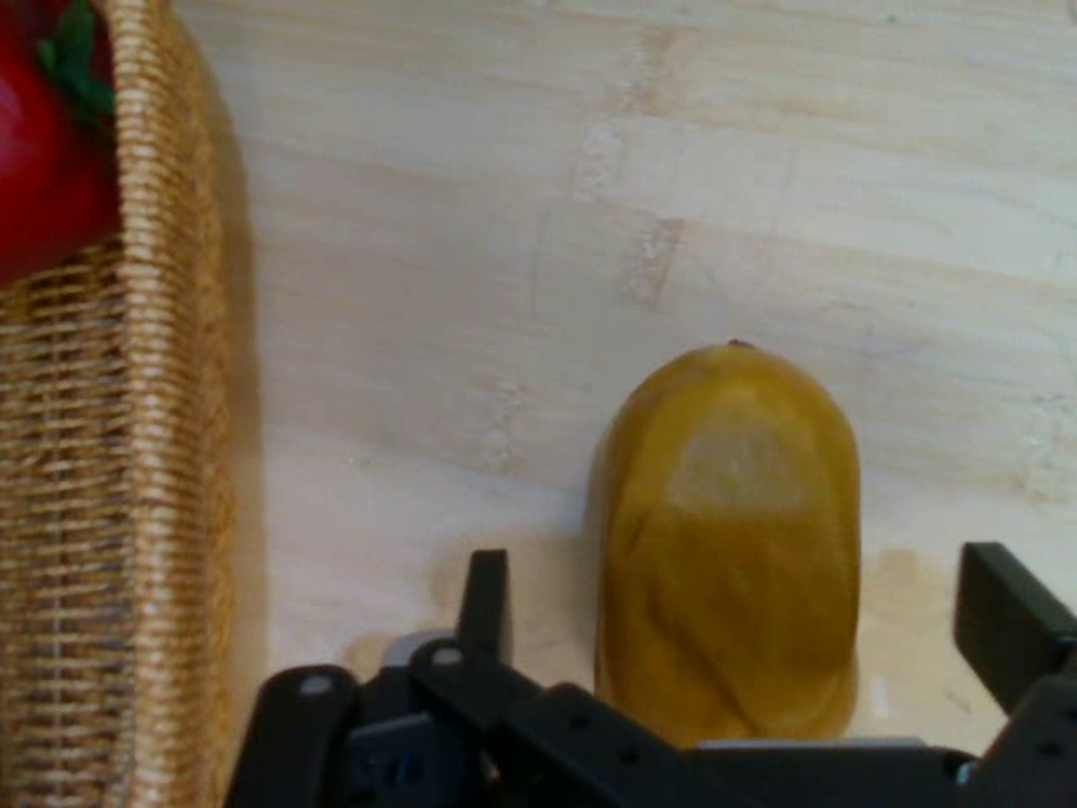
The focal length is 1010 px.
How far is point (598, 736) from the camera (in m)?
0.105
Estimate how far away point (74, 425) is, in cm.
26.3
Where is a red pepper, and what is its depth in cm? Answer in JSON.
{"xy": [58, 150], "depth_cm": 21.9}
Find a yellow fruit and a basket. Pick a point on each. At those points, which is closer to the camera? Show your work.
Yellow fruit: pixel (727, 480), depth ~ 18.6 cm
Basket: pixel (113, 413), depth ~ 26.2 cm
Compare the depths: 18.6 < 26.2
Closer to the camera: yellow fruit
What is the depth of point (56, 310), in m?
0.270
